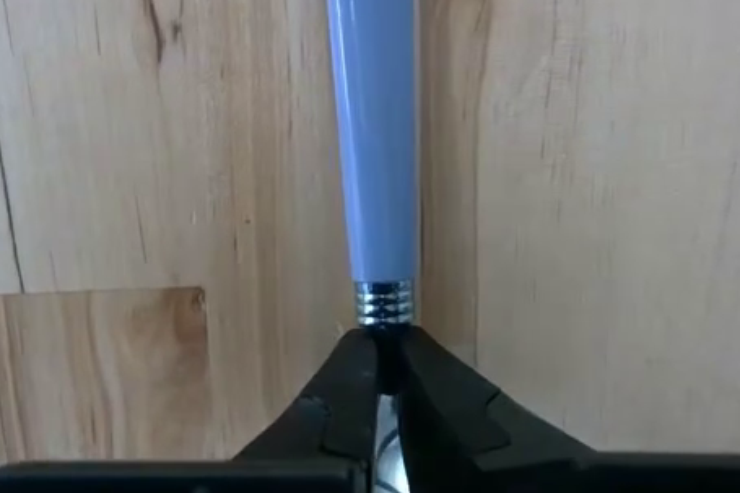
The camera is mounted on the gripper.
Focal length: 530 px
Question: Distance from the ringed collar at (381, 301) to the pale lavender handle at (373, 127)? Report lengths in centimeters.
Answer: 3.2

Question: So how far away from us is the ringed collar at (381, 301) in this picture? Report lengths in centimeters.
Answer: 10.0

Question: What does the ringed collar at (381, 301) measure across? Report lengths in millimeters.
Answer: 11

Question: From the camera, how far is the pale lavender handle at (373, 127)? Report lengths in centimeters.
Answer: 9.5

